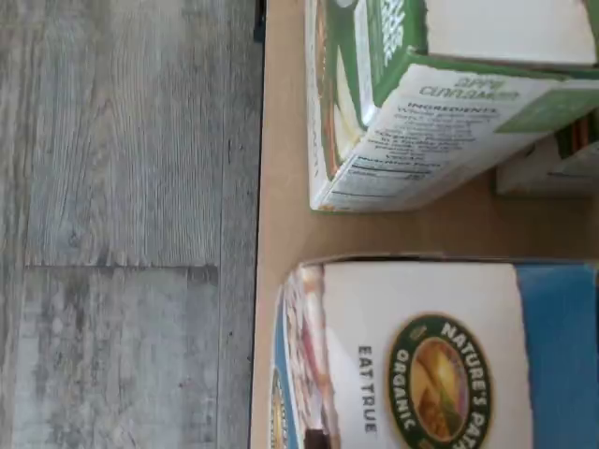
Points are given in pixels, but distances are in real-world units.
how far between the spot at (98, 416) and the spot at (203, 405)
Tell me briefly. 2.7in or so.
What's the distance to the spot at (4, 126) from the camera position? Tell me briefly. Approximately 15.8in.
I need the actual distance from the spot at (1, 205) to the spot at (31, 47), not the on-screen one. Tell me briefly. Around 4.6in, point to point.
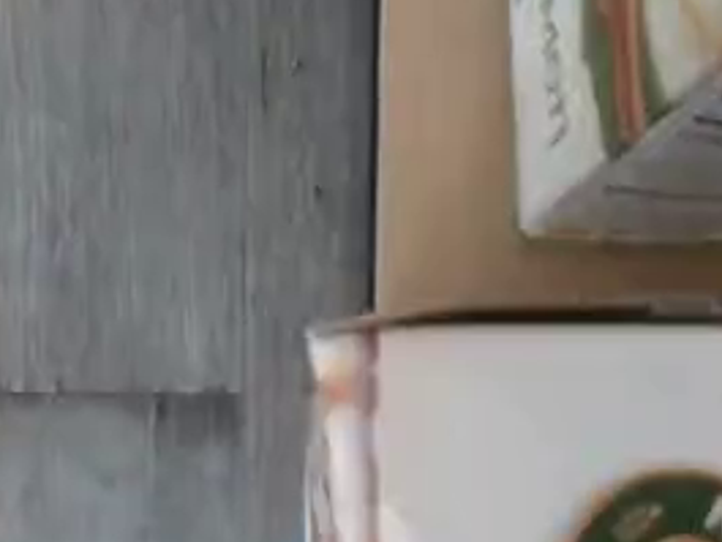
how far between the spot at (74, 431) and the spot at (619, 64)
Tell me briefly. 8.0in or so.
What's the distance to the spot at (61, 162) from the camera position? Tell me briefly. Approximately 16.7in.
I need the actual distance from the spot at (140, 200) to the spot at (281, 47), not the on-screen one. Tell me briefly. Around 2.2in, point to point.
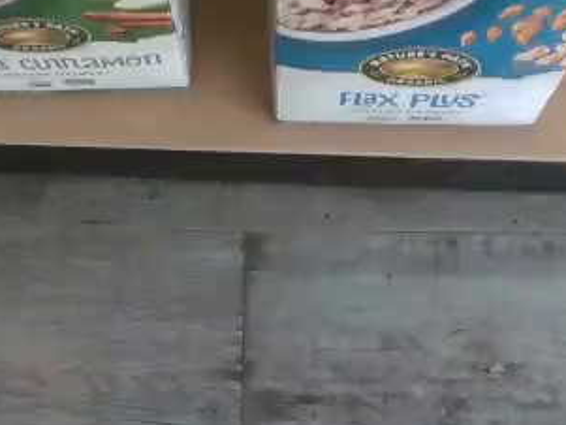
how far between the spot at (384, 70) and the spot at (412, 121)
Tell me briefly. 2.6in or so.
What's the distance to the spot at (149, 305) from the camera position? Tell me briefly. Approximately 24.8in.
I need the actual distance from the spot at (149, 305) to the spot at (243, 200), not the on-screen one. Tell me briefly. Around 3.1in, point to point.
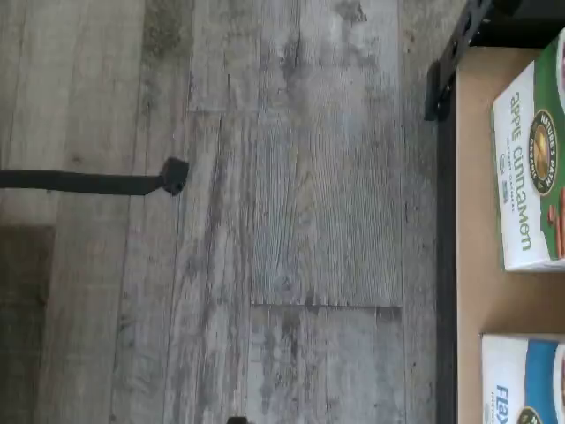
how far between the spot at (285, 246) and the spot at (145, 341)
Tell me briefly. 5.8in or so.
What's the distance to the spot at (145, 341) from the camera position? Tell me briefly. Approximately 18.4in.
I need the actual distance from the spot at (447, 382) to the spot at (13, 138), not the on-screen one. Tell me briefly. Around 17.6in, point to point.
